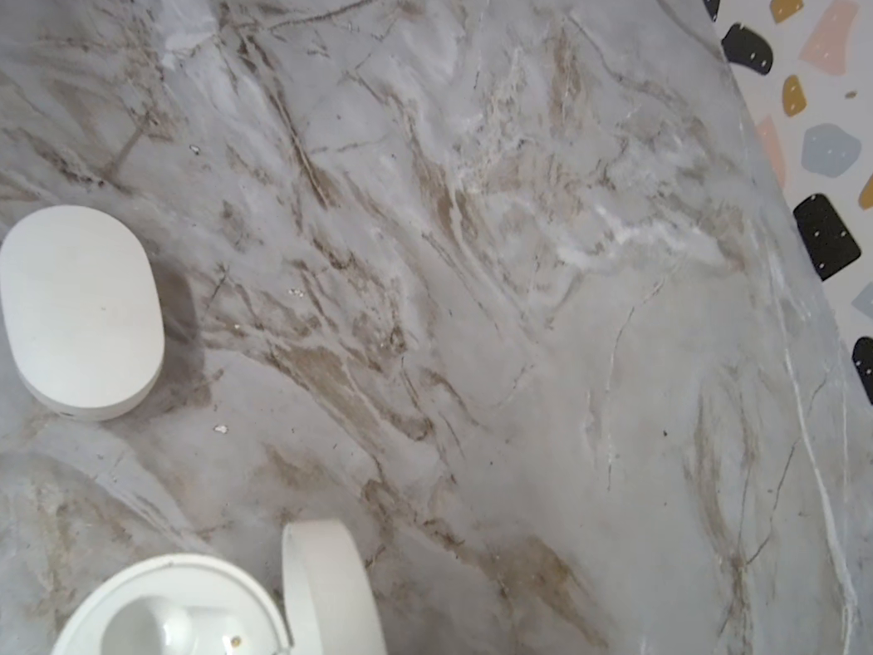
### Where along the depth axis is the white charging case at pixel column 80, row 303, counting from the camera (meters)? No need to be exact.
0.16 m

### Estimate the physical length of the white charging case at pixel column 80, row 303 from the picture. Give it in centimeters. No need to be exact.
6 cm

